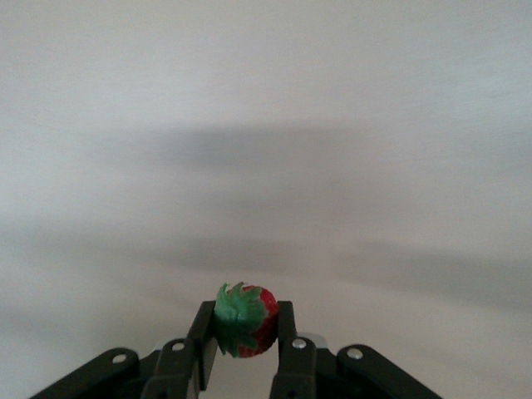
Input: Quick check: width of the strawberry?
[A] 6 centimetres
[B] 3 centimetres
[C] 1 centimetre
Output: B
